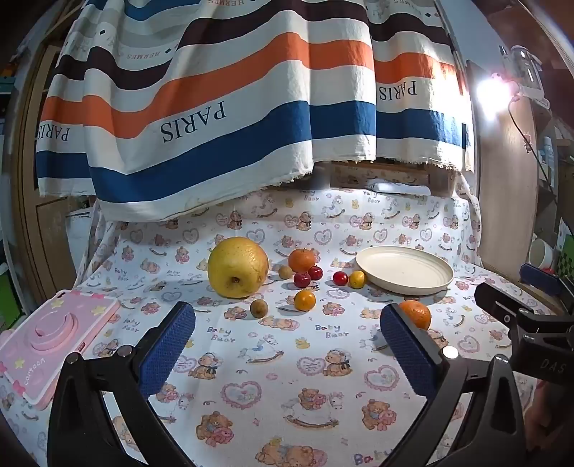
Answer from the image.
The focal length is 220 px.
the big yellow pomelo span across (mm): 87
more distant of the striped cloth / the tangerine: striped cloth
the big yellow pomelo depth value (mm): 283
